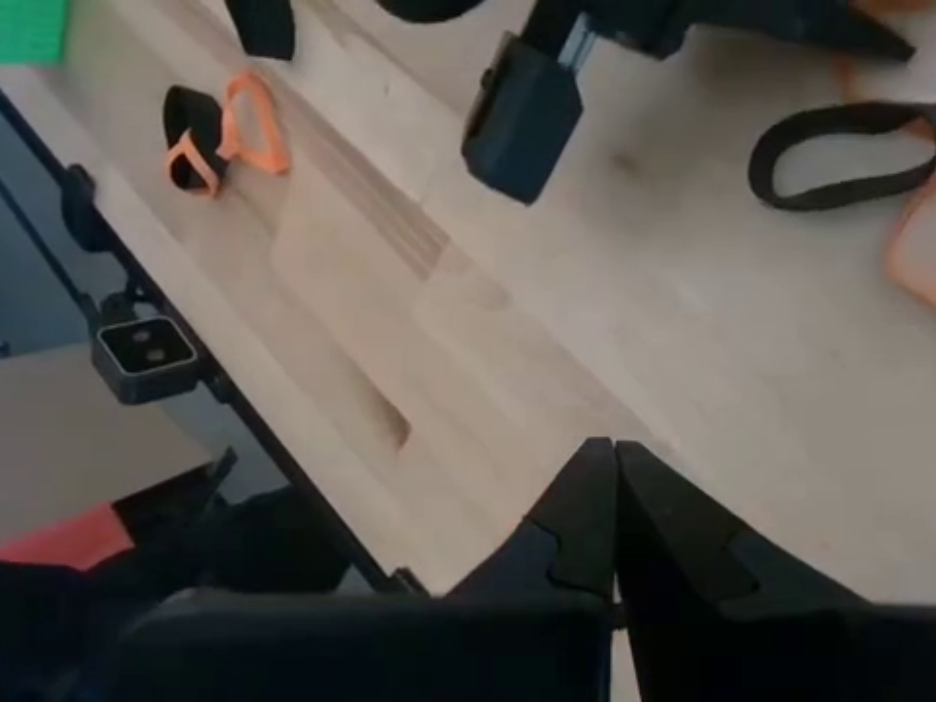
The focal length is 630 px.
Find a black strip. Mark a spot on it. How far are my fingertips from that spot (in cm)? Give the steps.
Where the fingertips would meet: at (619, 463), depth ≈ 10.9 cm
Black strip: at (864, 117), depth ≈ 18.2 cm
Ahead = object depth - fingertip depth = 18.2 - 10.9 = 7.3 cm
Right of the fingertips ≈ 7.8 cm
Down from the fingertips ≈ -8.8 cm
Total distance = sqrt(ahead^2 + right^2 + down^2) = sqrt(7.3^2 + 7.8^2 + (-8.8)^2) = 13.8 cm
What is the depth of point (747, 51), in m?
0.20
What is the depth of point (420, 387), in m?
0.31
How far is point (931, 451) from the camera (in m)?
0.19
